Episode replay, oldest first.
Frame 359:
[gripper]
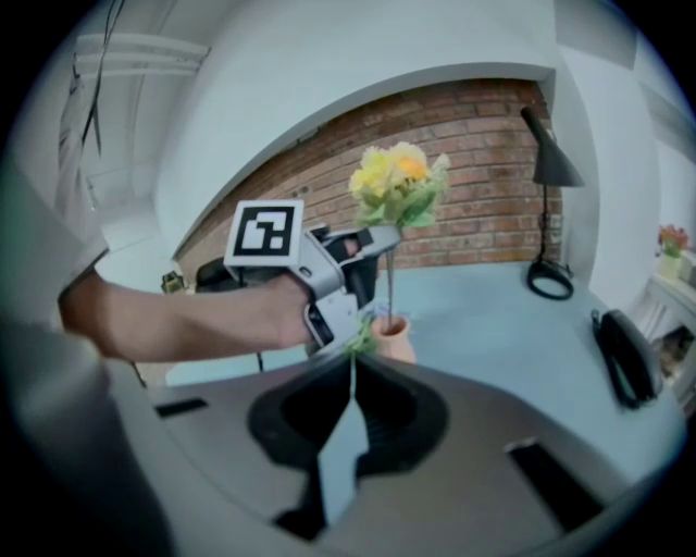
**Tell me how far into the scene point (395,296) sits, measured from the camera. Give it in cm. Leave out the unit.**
50.3

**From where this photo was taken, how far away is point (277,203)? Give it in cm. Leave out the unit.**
13.7

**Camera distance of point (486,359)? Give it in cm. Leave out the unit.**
22.2

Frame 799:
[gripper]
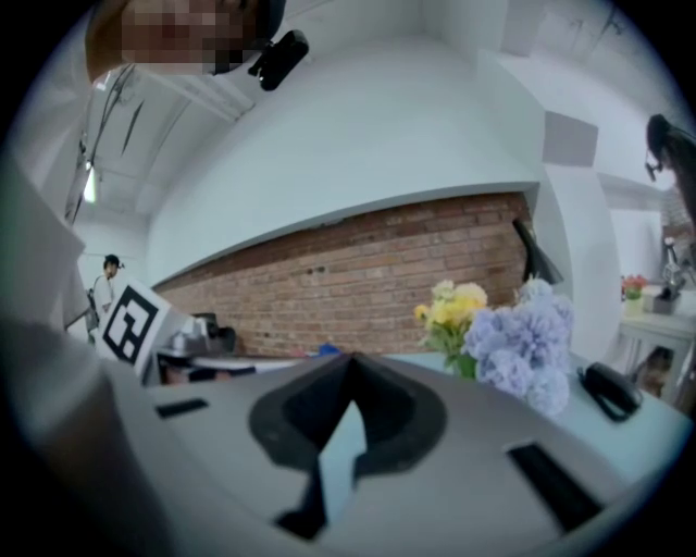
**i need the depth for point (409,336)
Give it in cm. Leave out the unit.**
68.1

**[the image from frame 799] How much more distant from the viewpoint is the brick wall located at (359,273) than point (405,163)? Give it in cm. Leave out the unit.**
18.9

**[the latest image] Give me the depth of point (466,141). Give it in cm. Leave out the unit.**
49.6

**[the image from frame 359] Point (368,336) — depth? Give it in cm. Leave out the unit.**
28.5

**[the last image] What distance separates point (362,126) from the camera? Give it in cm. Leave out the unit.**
63.8

